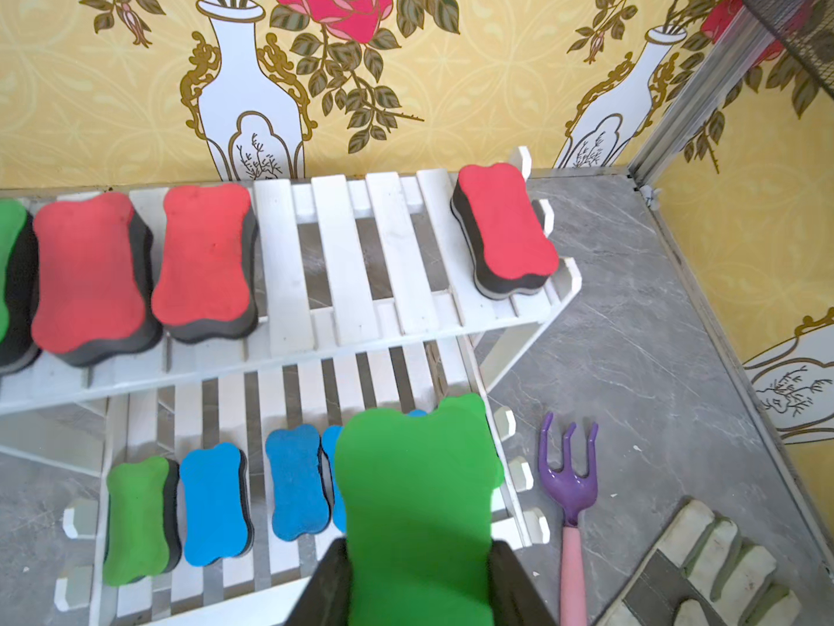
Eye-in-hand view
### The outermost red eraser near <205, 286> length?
around 69 millimetres

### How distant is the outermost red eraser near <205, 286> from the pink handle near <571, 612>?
around 428 millimetres

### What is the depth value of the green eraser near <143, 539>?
around 249 millimetres

